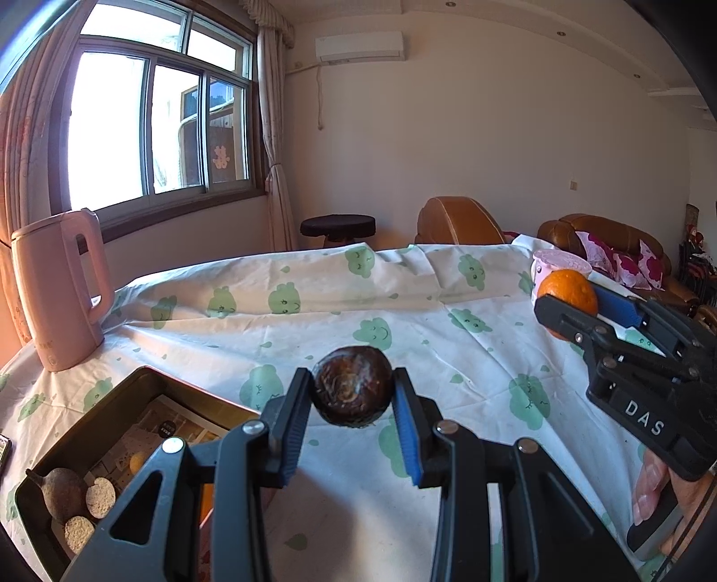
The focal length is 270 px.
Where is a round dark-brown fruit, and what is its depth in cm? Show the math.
Location: (354, 378)
Edge pixels: (315, 386), (393, 386)
Size in pixels = 393 − 315 = 78 px
Real size ≈ 3.2 cm
Depth = focal length × real size / size in pixels = 270 × 3.2 / 78 = 11.1 cm
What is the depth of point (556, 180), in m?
1.86
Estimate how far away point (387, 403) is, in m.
0.11
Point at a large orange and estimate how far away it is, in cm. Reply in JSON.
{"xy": [568, 285], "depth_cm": 12.3}
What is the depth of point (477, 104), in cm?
174.7
